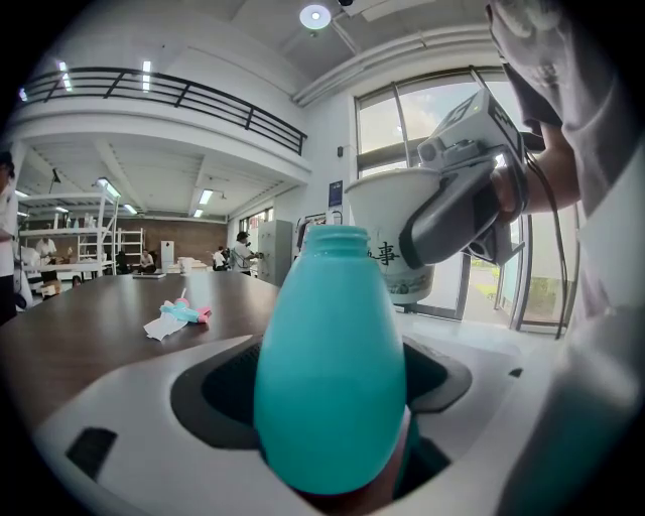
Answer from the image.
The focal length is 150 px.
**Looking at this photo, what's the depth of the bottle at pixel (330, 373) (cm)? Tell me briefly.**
The bottle at pixel (330, 373) appears at a camera distance of 5.4 cm.

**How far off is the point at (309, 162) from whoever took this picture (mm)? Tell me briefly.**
From the viewpoint of this photo, the point at (309, 162) is 2861 mm away.

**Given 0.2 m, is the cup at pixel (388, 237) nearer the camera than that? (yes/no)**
yes

